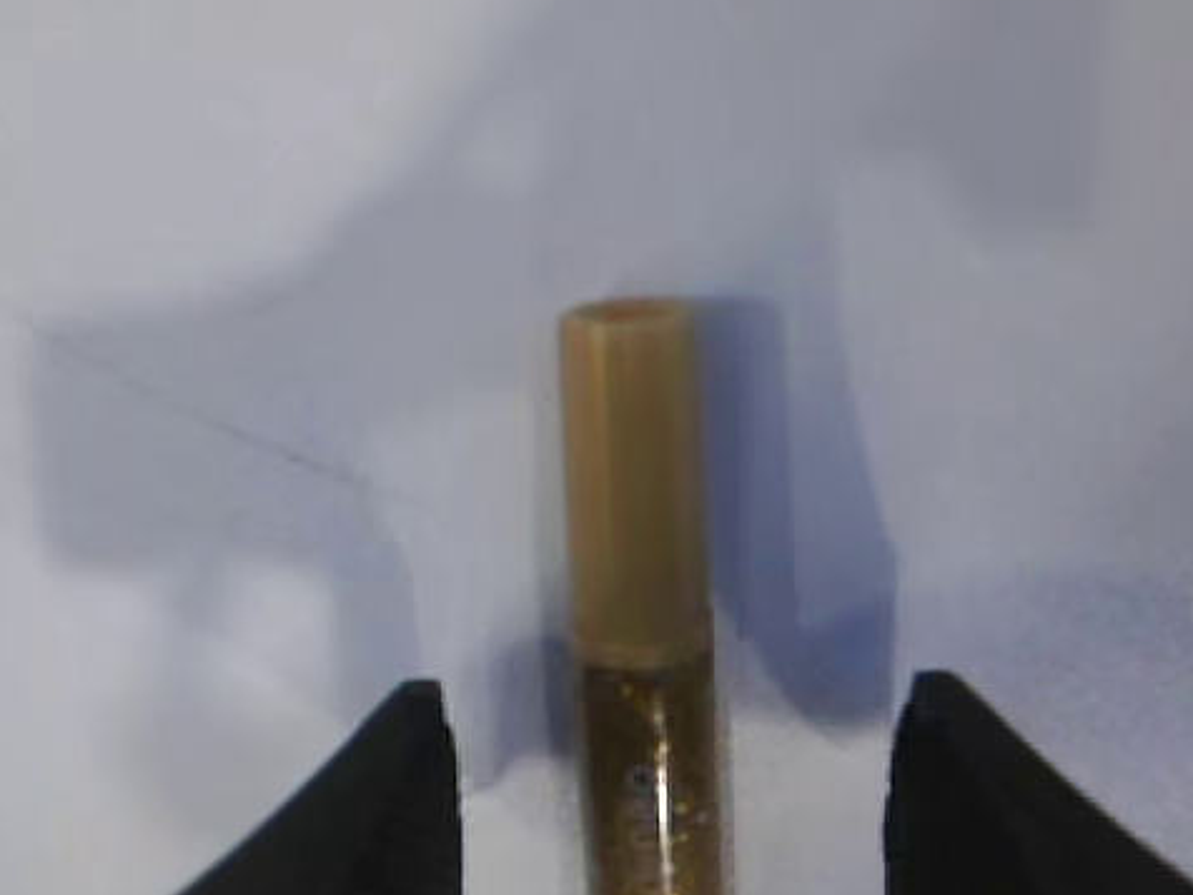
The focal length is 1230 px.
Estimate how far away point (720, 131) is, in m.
0.11
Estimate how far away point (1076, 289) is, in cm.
11.4
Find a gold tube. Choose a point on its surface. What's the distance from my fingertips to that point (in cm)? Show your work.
Where the fingertips would meet: at (667, 712), depth ≈ 12.1 cm
Gold tube: at (652, 755), depth ≈ 11.7 cm
Ahead = object depth − fingertip depth = 11.7 − 12.1 = -0.4 cm
Right of the fingertips ≈ -0.1 cm
Down from the fingertips ≈ 0.3 cm
Distance = √(ahead² + right² + down²) = √((-0.4)² + (-0.1)² + 0.3²) = 0.5 cm
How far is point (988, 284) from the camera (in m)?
0.11
